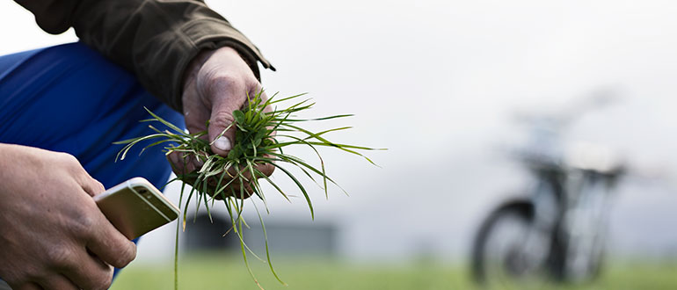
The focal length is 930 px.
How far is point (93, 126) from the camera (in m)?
1.251
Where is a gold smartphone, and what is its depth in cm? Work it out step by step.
Position in the image: (136, 207)
Endpoints: (94, 200), (178, 214)
Size in the image = sqrt((178 - 94)**2 + (214 - 200)**2) = 85 px
True size ~ 9.0 cm
Distance = focal length * true size / size in the image = 930 * 9.0 / 85 = 98.5 cm
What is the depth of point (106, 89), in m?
1.275
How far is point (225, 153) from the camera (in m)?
1.101
